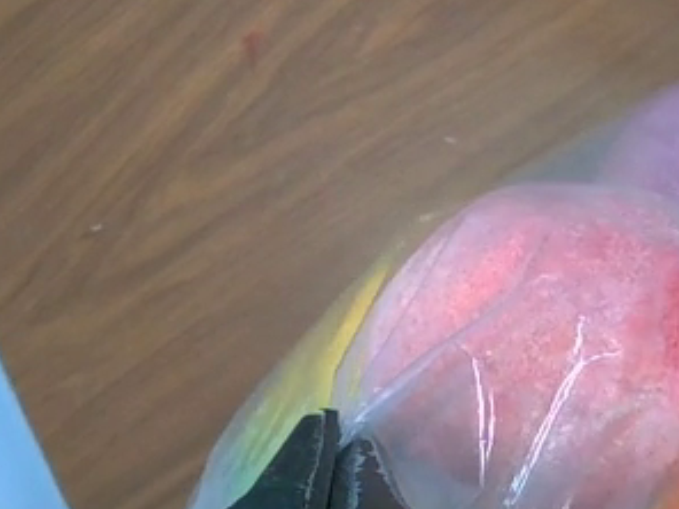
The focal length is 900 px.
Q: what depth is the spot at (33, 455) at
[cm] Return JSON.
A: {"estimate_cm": 52.8}
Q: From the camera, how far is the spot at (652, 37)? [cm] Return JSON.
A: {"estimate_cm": 40.4}
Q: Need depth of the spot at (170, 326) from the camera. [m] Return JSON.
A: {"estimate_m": 0.494}
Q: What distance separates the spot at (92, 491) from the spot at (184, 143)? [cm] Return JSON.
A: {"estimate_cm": 20.2}
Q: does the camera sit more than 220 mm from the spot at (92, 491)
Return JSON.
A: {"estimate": true}
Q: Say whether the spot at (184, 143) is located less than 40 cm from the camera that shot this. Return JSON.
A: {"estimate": false}
